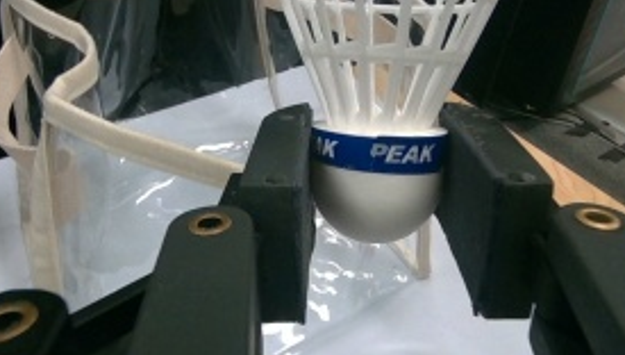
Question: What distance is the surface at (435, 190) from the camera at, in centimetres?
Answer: Around 9.7 centimetres

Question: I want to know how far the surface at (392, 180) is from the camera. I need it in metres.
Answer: Around 0.093 metres

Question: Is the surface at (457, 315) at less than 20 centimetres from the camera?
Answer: No

